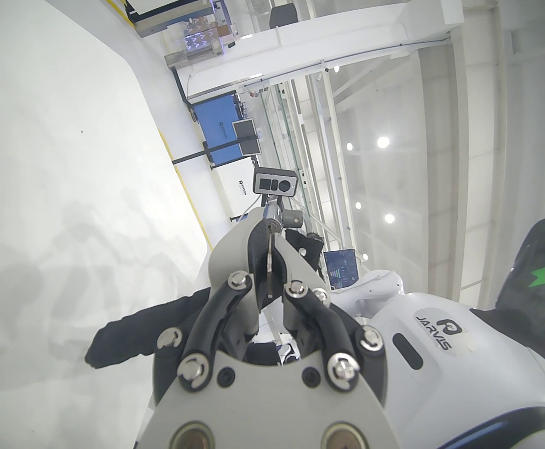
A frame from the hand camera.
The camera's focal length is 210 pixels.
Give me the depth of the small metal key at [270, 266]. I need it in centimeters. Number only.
11.6
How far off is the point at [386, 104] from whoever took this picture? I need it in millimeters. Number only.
4248
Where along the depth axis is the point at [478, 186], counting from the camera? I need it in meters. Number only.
3.465
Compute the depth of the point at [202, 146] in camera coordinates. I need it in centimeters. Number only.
433.4
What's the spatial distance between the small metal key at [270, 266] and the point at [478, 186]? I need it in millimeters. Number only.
5163
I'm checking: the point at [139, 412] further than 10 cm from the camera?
yep
